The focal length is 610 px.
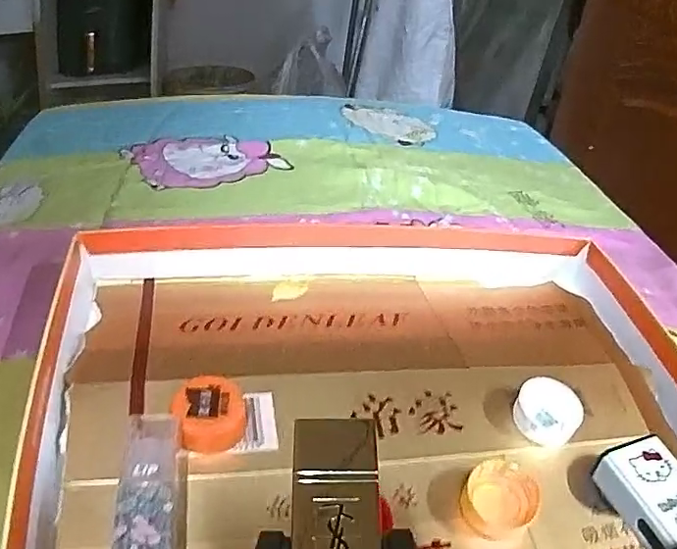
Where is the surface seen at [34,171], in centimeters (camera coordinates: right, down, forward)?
(-23.6, -9.1, 43.0)

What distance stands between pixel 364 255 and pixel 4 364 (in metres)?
0.20

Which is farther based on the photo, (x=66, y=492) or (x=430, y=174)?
(x=430, y=174)

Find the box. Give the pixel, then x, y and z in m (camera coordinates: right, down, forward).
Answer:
(657, 334), at (0.170, 0.026, 0.289)

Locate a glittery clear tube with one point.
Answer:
(148,524)

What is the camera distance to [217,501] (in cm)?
20.3

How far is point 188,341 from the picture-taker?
272 millimetres

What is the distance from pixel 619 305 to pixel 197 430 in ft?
0.80

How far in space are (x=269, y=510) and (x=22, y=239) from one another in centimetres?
24.6

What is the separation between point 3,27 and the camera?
1.34 m

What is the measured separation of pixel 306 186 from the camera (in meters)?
0.43

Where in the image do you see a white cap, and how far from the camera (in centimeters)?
(548,407), 24.5 centimeters

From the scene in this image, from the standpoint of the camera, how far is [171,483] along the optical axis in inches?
7.29

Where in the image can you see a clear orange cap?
[502, 497]

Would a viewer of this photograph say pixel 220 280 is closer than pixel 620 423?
No

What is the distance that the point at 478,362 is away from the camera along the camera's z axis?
28.2cm

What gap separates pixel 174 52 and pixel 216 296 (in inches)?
72.10

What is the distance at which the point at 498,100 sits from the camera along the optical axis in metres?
1.52

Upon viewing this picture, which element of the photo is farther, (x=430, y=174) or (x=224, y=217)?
(x=430, y=174)

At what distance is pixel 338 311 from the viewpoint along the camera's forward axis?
0.31 meters

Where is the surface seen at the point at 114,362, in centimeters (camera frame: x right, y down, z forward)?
(-9.9, 3.6, 25.2)

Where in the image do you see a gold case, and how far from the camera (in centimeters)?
[337,540], 10.7 centimeters
